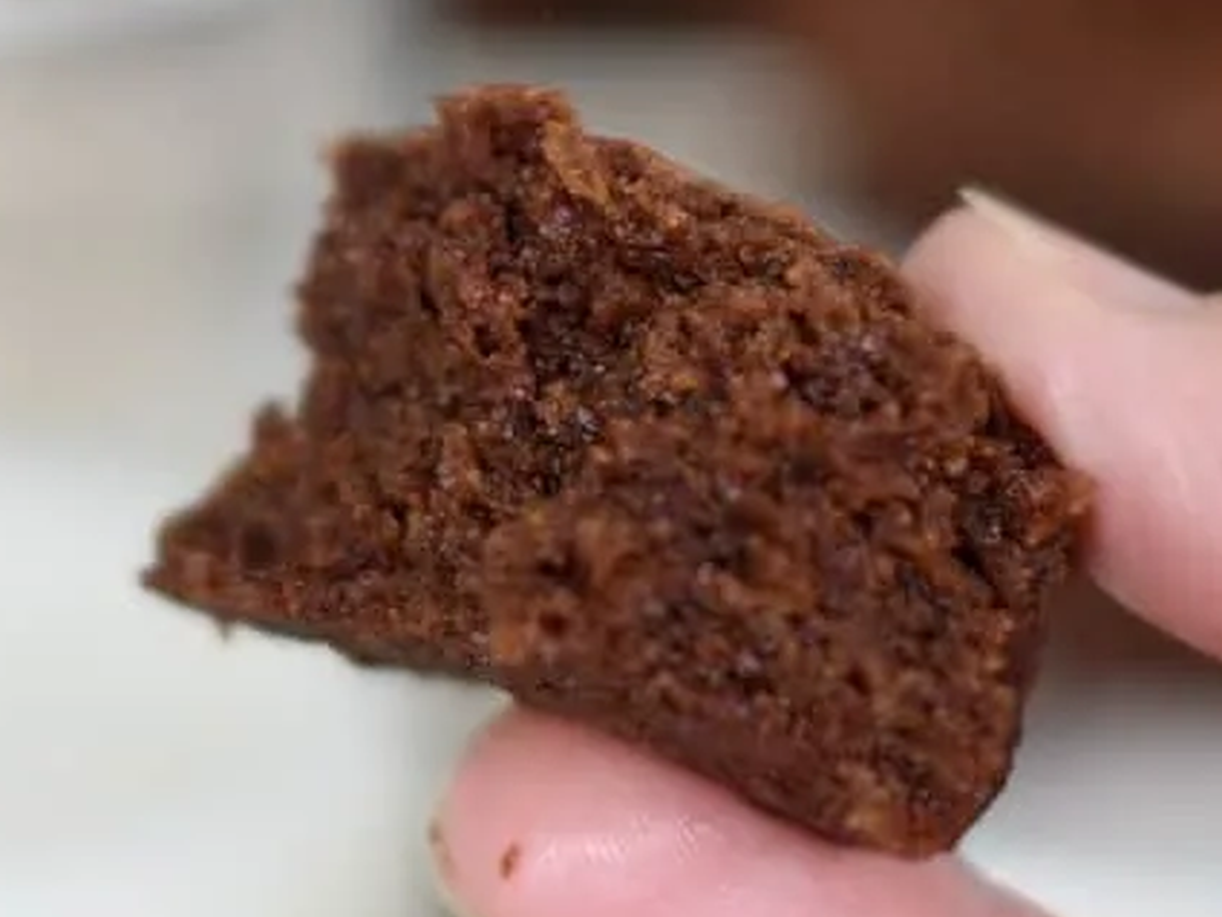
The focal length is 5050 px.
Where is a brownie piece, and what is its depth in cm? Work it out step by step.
Position in the image: (649, 480)
Edge pixels: (306, 312), (1030, 664)
Apparent size = sqrt((1030 - 306)^2 + (664 - 312)^2) = 805 px
True size: about 3.3 cm
Depth = focal length * true size / apparent size = 5050 * 3.3 / 805 = 20.7 cm
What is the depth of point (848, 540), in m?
0.206
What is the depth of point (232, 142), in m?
0.293
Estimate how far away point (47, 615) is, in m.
0.296
